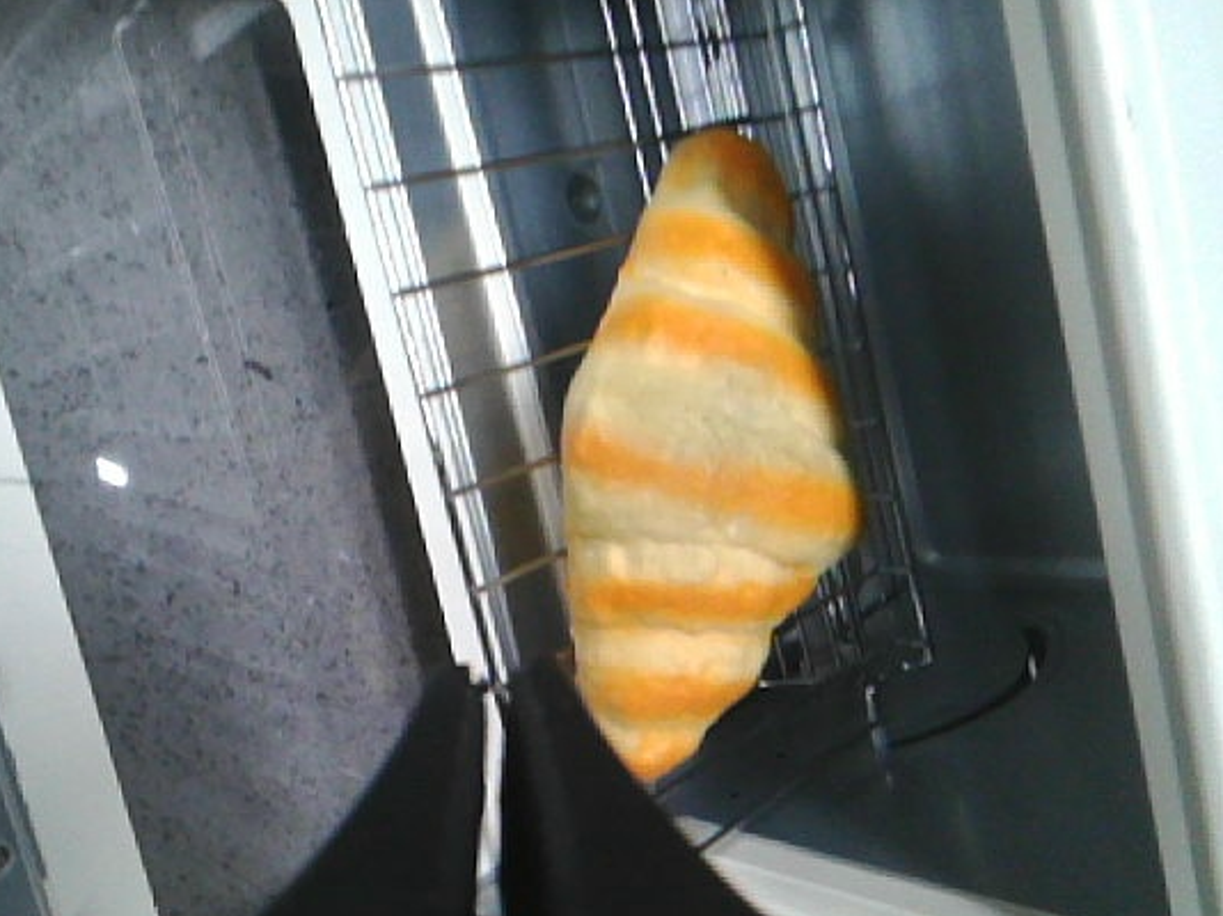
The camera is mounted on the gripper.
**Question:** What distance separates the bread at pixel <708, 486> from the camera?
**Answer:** 24.0cm.

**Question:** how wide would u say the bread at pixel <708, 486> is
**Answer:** 6.2cm.

